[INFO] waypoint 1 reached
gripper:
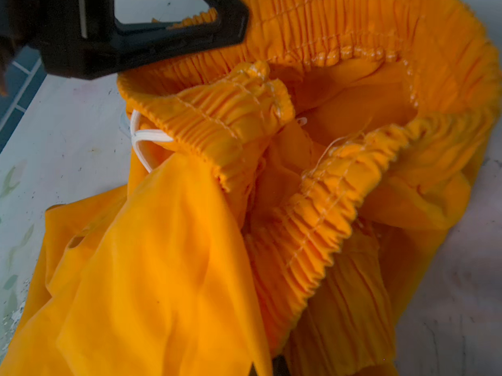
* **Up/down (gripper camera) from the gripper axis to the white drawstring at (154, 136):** up
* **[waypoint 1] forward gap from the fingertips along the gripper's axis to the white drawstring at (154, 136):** 7 cm
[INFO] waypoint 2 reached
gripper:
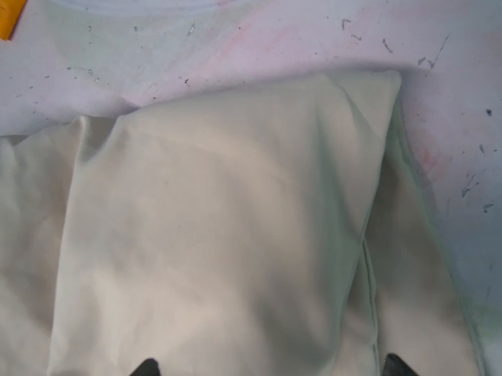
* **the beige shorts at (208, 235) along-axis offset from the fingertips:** 6 cm
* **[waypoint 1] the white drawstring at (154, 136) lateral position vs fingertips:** left 5 cm
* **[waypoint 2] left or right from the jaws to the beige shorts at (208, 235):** left
